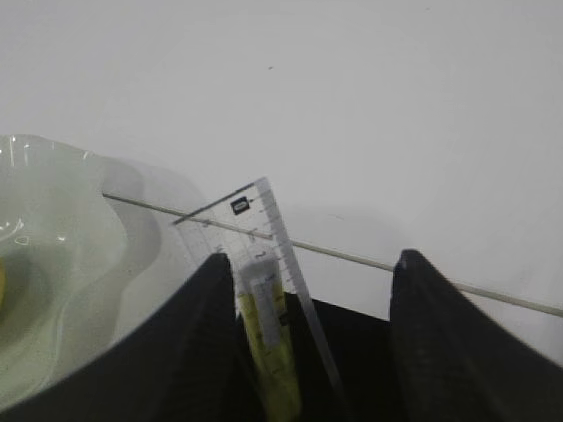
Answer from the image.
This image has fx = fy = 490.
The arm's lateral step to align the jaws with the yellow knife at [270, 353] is 1.3 centimetres to the left.
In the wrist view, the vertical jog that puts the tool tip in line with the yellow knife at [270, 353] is 5.9 centimetres down.
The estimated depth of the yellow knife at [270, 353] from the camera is 17.3 centimetres.
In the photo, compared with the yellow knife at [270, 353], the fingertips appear higher.
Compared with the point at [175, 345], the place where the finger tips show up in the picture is higher.
